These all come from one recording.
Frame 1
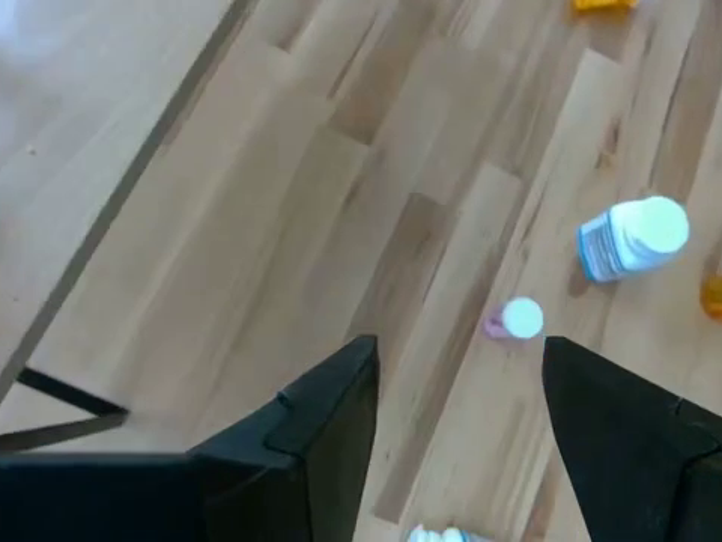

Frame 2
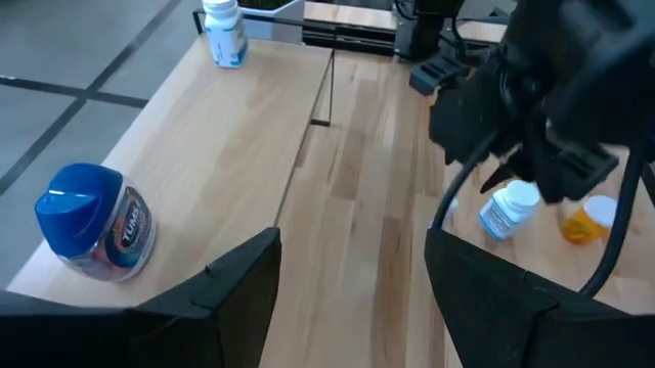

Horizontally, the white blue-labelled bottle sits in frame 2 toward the left.
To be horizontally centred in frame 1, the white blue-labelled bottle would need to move left.
